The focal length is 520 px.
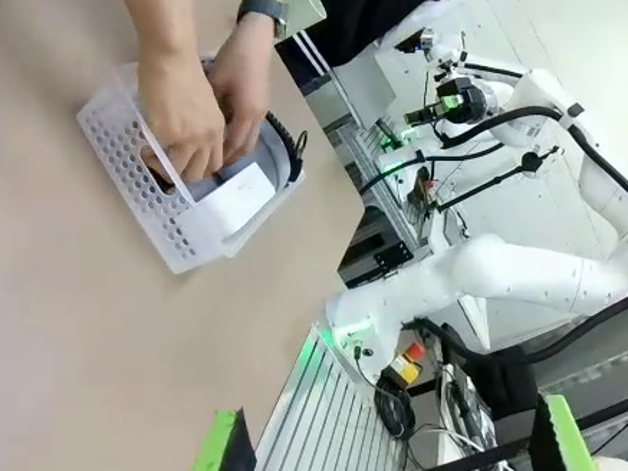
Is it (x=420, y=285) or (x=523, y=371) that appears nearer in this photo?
(x=420, y=285)

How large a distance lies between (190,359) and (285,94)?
0.686 meters

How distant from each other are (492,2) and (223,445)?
296.3cm

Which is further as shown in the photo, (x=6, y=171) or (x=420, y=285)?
(x=420, y=285)

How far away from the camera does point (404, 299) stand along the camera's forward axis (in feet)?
3.344

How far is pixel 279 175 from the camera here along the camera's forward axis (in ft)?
2.142

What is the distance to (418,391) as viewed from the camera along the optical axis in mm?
1236

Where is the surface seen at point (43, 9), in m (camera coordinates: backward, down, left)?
(-0.489, -0.250, 0.301)

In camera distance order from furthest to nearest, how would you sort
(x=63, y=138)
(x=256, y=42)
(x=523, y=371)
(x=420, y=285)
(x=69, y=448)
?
(x=523, y=371) → (x=420, y=285) → (x=256, y=42) → (x=63, y=138) → (x=69, y=448)

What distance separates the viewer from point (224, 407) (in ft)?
1.629

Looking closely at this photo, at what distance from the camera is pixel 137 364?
42.5cm

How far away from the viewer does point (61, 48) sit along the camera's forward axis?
0.498 metres

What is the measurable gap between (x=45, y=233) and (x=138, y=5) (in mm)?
209

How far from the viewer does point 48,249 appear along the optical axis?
391 mm

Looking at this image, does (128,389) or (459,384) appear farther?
(459,384)

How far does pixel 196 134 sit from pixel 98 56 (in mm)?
209

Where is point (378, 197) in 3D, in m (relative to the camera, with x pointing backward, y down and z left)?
(-2.107, -0.156, -0.261)

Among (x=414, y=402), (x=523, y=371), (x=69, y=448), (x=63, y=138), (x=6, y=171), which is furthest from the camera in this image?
(x=523, y=371)

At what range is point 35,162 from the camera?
1.354 feet

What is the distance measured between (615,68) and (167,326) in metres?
2.859

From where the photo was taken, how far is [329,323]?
1049 millimetres

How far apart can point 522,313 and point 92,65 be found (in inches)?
126.37

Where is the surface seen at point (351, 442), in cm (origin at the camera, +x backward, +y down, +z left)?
(-94.4, 39.6, -6.8)
